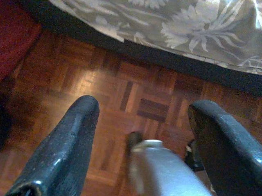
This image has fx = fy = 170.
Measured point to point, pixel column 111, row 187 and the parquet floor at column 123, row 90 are 39.8 cm apart.
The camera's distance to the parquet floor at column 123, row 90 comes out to 69.6 cm.
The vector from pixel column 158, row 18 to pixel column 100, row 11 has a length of 15.4 cm.
